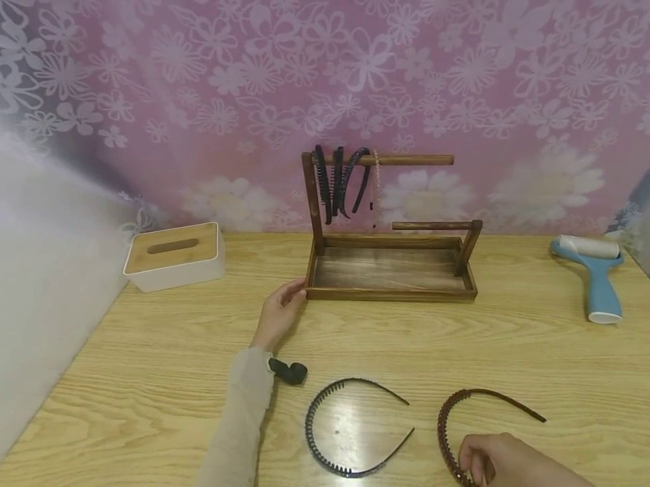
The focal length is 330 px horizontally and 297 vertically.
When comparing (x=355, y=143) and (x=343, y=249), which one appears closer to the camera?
(x=355, y=143)

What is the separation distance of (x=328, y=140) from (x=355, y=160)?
90mm

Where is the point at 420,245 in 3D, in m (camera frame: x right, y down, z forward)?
(0.192, 0.005, 0.638)

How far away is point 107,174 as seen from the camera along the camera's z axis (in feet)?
1.93

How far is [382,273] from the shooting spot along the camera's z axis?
0.62 meters

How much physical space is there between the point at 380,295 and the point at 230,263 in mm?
317

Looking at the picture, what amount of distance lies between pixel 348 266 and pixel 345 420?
297mm

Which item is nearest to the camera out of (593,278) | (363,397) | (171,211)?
(363,397)

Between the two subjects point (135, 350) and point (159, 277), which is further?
point (159, 277)

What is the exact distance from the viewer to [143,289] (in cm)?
64.3

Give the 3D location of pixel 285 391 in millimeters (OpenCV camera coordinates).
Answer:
(-56, 239, 479)

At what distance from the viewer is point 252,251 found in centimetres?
71.3

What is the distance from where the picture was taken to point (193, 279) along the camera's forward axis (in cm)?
64.4

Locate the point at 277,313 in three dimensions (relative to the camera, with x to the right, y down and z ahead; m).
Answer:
(-0.075, 0.124, 0.523)

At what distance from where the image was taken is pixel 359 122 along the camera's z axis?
1.679ft

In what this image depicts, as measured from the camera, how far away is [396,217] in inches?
26.45

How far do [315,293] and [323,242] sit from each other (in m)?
0.12

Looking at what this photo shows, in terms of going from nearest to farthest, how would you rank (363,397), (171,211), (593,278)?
1. (363,397)
2. (593,278)
3. (171,211)

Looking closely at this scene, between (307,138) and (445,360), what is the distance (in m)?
0.46

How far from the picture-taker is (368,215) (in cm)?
67.1

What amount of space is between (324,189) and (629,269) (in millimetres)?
613

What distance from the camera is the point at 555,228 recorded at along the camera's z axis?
0.64 m

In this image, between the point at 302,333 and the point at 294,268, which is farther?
the point at 294,268
